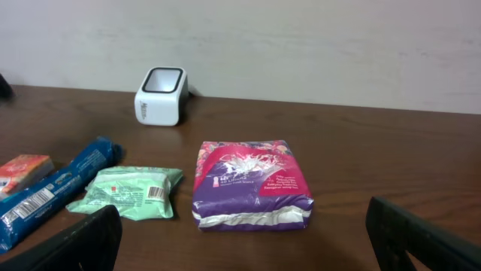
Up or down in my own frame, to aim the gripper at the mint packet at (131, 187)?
In the gripper's own frame, pointing straight at the mint packet at (131, 187) requires the gripper to move down.
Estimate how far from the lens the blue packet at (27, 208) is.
Looks like 27.5 cm.
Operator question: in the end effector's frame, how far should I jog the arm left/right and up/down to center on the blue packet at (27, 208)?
It's 24.1 cm to the left and 11.9 cm down in the gripper's frame.
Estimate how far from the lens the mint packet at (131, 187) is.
Looks like 30.0 cm.
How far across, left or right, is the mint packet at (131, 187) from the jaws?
Around 13.3 cm to the left.
